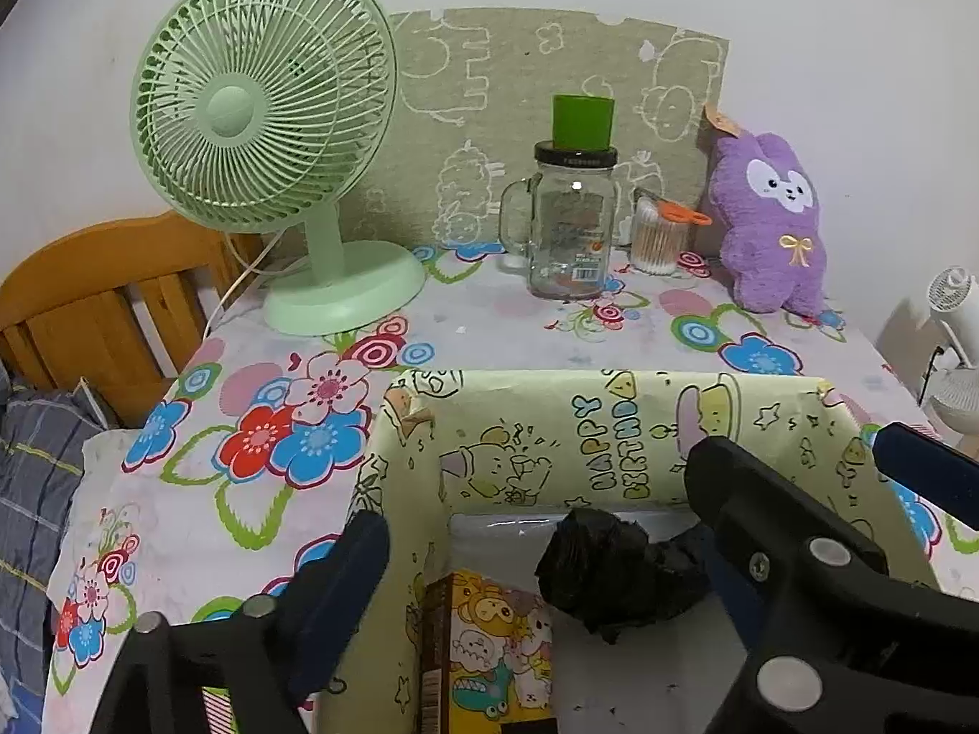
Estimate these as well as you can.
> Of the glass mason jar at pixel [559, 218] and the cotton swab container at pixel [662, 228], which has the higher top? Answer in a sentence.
It's the glass mason jar.
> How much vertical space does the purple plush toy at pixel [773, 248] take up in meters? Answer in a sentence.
I'd say 0.156 meters.
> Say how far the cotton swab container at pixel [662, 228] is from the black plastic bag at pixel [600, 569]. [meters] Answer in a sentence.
I get 0.372 meters.
